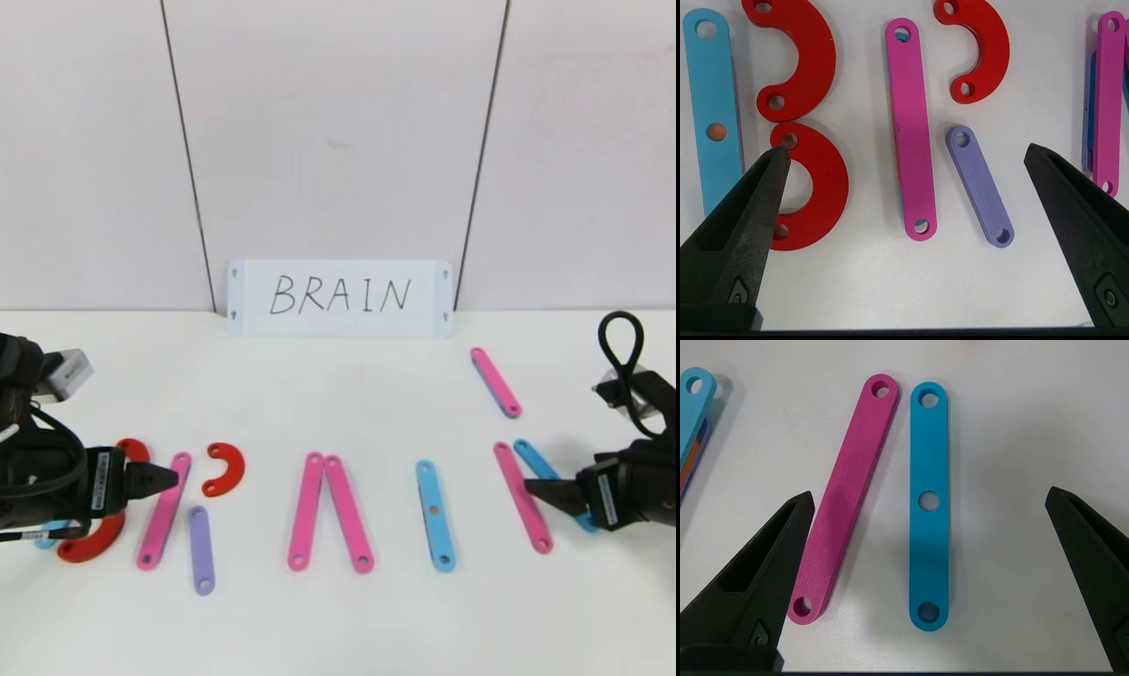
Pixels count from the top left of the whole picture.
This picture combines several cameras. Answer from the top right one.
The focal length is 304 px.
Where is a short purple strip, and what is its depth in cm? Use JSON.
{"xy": [979, 186], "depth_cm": 19.5}
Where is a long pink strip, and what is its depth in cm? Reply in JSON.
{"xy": [910, 127], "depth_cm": 18.2}
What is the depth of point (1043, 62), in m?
0.21
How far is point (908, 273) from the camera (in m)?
0.20
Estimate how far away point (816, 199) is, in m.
0.17
